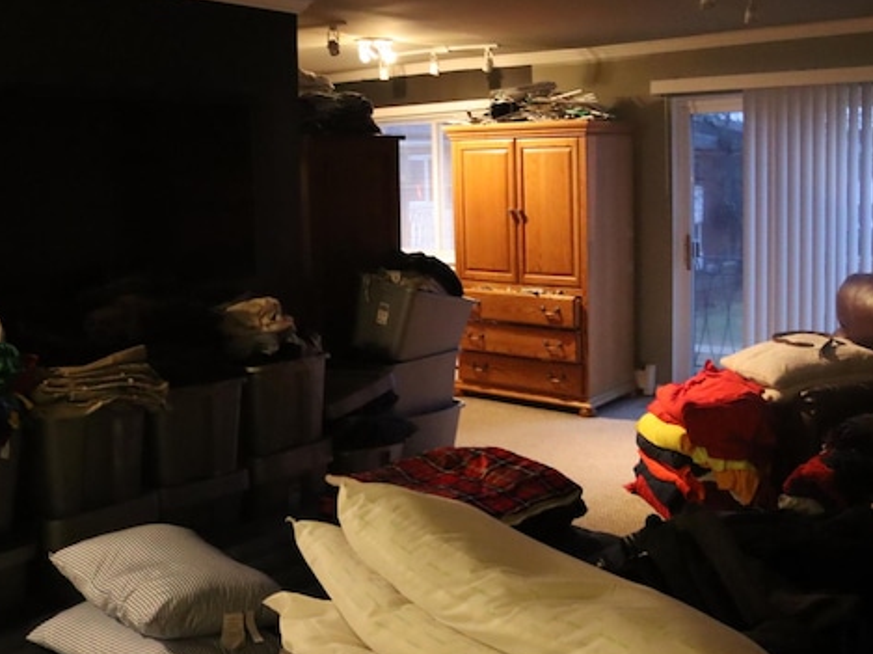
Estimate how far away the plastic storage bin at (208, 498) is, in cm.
336.9
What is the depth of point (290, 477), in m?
3.652
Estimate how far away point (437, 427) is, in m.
4.613
